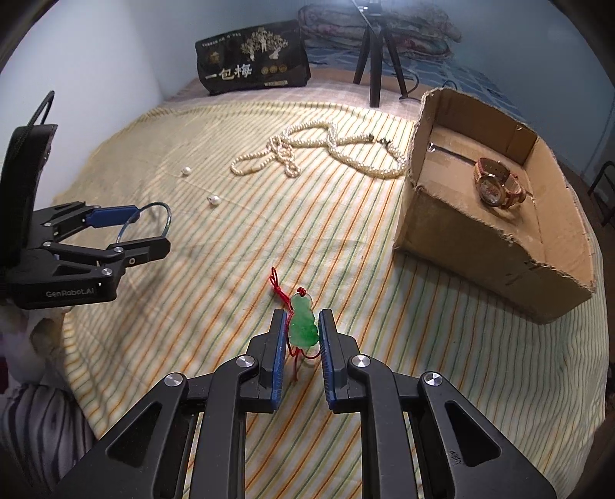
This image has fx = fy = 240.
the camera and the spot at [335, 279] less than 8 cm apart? nope
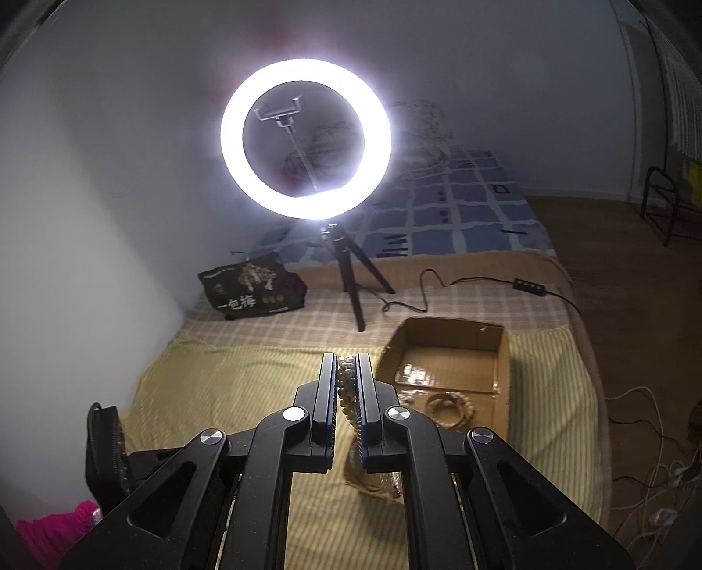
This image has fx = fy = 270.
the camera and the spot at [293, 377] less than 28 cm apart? nope
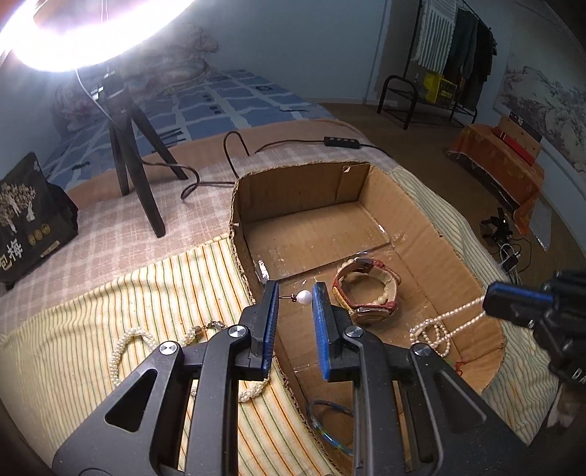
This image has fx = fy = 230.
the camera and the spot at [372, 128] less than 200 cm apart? yep
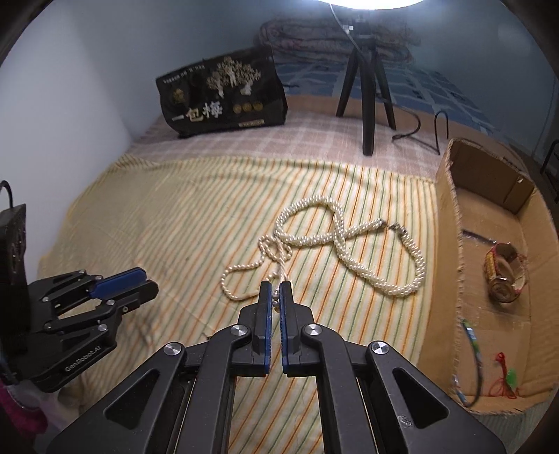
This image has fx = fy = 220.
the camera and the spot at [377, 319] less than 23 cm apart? yep
